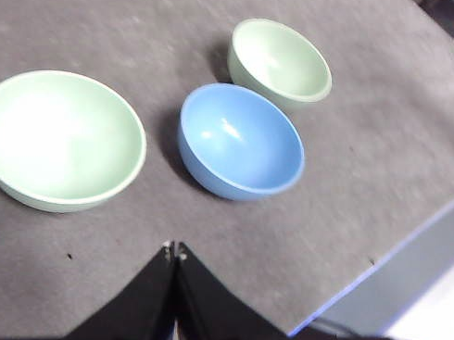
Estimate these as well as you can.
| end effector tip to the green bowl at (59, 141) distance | 11.6 inches. |
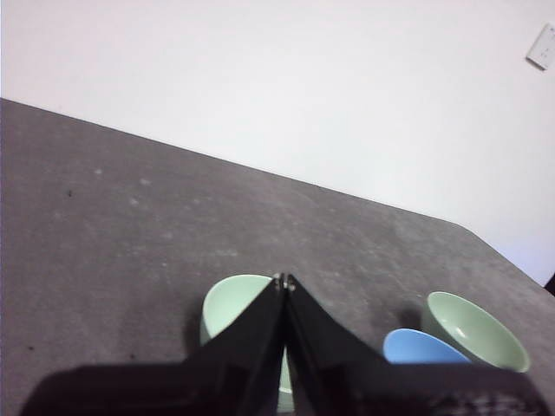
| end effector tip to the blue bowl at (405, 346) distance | 13.9 inches. |
